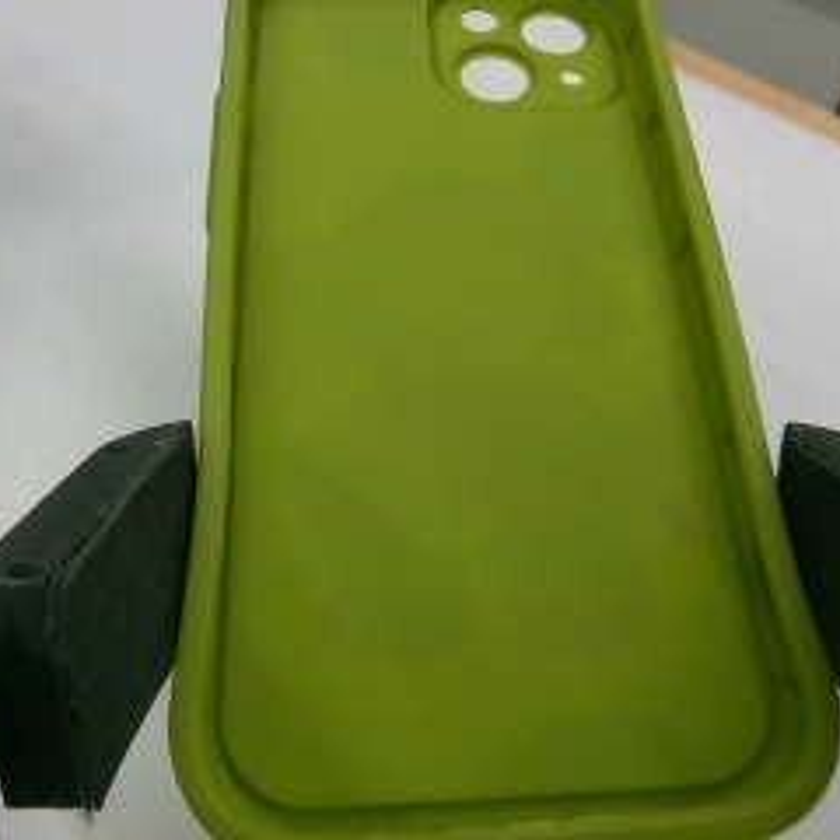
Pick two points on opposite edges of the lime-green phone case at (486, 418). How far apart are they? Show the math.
Real size ≈ 6.5 cm
Endpoints: (204, 418), (757, 418)
Size in the image = 757 − 204 = 553 px
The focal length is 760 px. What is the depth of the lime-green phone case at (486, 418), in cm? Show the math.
Distance = focal length × real size ÷ size in the image = 760 × 6.5 ÷ 553 = 8.9 cm
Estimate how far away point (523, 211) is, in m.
0.11
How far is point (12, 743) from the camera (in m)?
0.06
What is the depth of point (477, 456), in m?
0.09
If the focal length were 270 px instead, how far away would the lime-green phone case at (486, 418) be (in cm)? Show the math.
Distance = focal length × real size ÷ size in the image = 270 × 6.5 ÷ 553 = 3.2 cm
